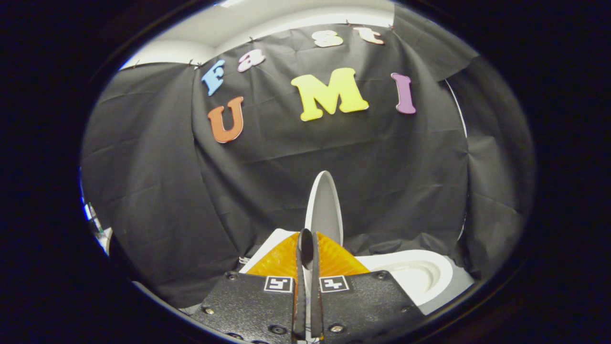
1. Need depth of point 193,222 from the camera. Reply in plain English.
The camera is 38 inches from point 193,222.
2. Estimate depth: point 239,175. Reply in plain English.
Around 41 inches.
3. I want to know how far point 292,219 is from point 193,222. Reply in plain English.
roughly 34 inches
